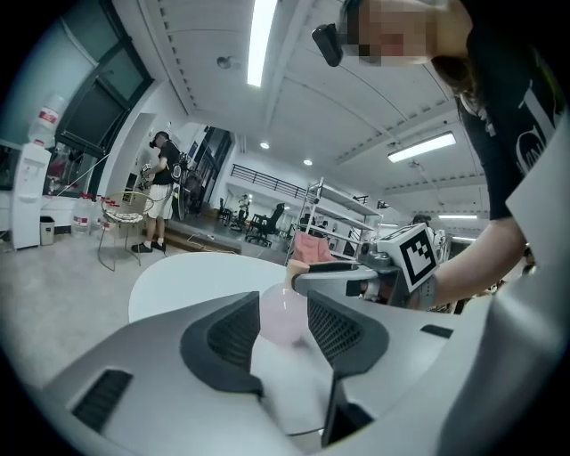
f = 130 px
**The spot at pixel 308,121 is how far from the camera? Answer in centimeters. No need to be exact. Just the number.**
221

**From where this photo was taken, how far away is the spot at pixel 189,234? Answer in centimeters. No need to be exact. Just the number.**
223

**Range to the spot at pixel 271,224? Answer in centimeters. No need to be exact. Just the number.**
334

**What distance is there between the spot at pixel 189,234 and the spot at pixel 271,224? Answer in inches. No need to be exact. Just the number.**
73

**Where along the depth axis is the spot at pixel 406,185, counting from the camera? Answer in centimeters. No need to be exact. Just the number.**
291

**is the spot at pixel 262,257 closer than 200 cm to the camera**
no

